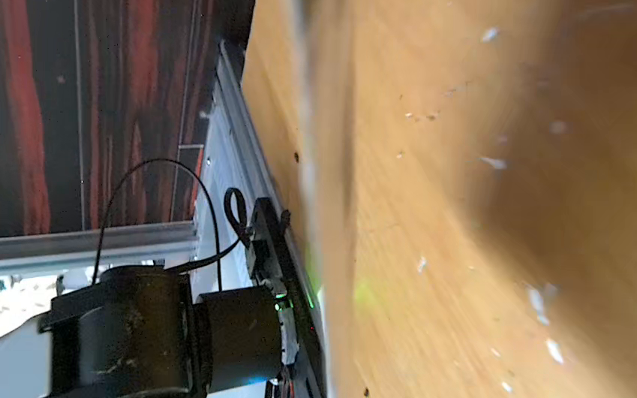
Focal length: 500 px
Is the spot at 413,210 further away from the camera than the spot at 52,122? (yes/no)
No
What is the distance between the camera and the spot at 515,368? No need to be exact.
Looking through the camera, the spot at 515,368 is about 7 inches away.
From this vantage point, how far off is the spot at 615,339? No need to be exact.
The photo places the spot at 615,339 at a depth of 6 inches.
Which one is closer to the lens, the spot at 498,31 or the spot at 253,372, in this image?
Comparing the spot at 498,31 and the spot at 253,372, the smaller distance from the camera belongs to the spot at 498,31.
